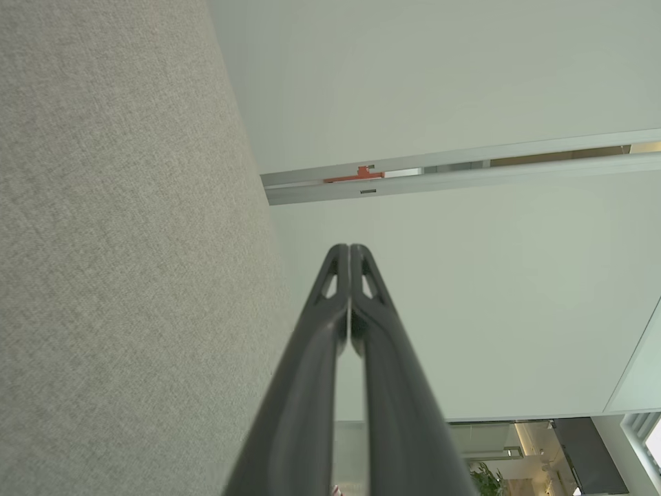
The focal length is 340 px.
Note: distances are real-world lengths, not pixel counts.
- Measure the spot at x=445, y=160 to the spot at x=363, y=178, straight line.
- 7.0 inches.
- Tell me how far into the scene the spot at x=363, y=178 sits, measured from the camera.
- 29.1 inches.
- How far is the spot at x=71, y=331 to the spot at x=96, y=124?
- 4.2 inches.
